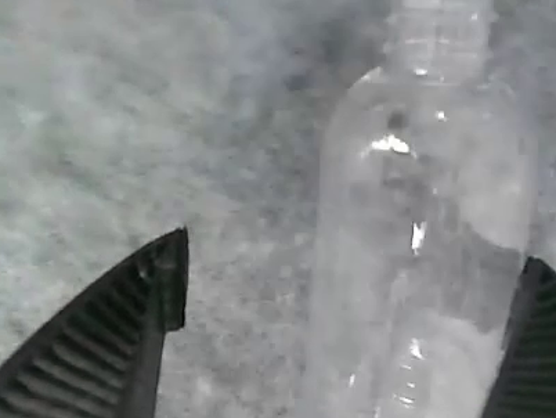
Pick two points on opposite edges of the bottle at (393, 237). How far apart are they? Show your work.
Physical span: about 5.0 cm
Opposite edges: (316, 231), (524, 249)
Apparent span = sqrt((524 - 316)^2 + (249 - 231)^2) = 209 px
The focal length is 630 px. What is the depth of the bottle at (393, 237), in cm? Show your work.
Depth = focal length * physical span / apparent span = 630 * 5.0 / 209 = 15.1 cm
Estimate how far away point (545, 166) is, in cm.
15.1
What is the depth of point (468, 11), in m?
0.14
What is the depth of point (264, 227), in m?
0.15
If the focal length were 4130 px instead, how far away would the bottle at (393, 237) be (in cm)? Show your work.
Depth = focal length * physical span / apparent span = 4130 * 5.0 / 209 = 98.8 cm
